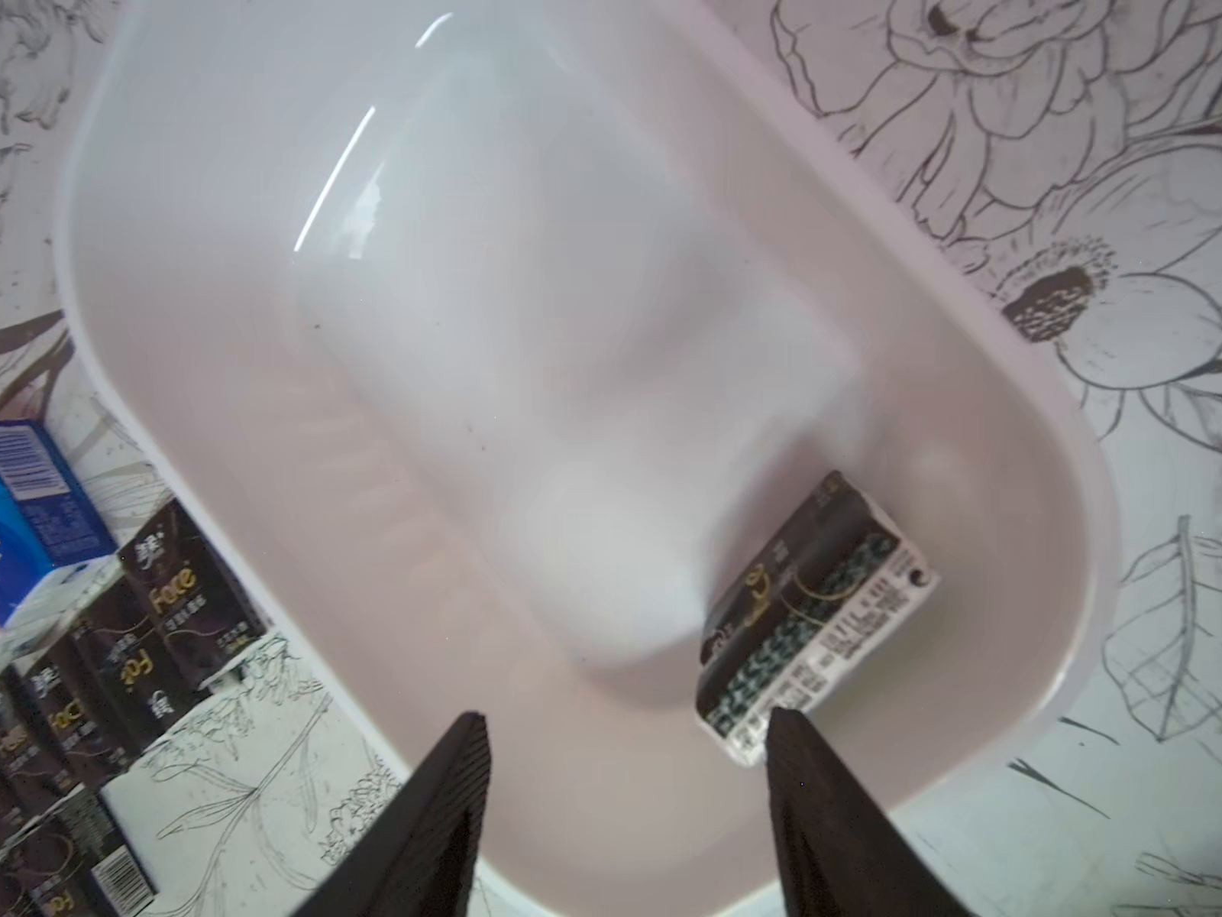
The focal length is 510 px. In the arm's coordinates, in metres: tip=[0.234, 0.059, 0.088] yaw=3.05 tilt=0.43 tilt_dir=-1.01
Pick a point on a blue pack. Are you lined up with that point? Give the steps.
Blue pack: pixel (17, 472)
Where the gripper would land: (694, 582)
Error right in the image ≈ -0.301 m
Error up in the image ≈ 0.022 m
Image right, in the arm's axes = (cos(yaw), sin(yaw)) = (cos(3.05), sin(3.05)) = (-0.996, 0.091)
Image up, in the arm's axes = (-sin(yaw), cos(yaw)) = (-0.091, -0.996)
Move = error right × image right + error up × image up = -0.301 × (-0.996, 0.091) + 0.022 × (-0.091, -0.996) = (0.298, -0.049) m
New position = tip + move = (0.234, 0.059) + (0.298, -0.049) = (0.532, 0.010) m
Length of the move = √(0.298² + (-0.049)²) = 0.302 m
Lined up (within 0.02 m)? 0.302 ≥ 0.02, so no
